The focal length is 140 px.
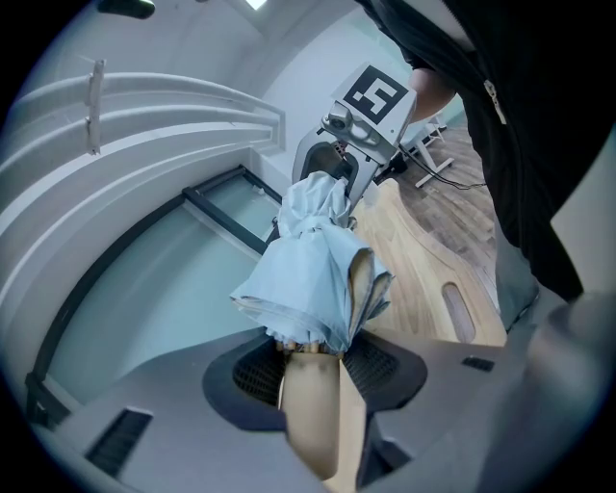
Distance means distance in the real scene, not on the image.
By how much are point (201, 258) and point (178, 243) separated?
20.7cm

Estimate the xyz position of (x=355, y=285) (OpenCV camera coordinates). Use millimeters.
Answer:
(29, 24, 89)

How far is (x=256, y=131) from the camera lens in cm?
167.0

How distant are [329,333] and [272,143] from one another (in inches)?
110.45

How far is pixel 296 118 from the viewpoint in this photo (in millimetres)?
1865

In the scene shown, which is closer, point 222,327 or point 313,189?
point 313,189

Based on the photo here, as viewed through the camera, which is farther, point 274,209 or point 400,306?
point 274,209

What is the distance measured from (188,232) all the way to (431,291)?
1.37 meters

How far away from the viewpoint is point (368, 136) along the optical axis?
0.14 metres

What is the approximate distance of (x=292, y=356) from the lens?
0.281 ft

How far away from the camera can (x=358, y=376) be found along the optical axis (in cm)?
8.0

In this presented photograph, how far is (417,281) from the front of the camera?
0.28 meters

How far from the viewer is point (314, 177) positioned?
0.573ft

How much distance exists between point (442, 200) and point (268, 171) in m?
1.93

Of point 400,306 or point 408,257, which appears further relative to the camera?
point 408,257

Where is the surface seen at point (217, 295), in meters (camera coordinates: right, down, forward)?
(-0.630, 0.318, 0.861)

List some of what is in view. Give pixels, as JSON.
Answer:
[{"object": "tan handle", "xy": [310, 404]}, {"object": "cloth", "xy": [314, 270]}]

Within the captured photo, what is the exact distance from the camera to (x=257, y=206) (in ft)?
5.16
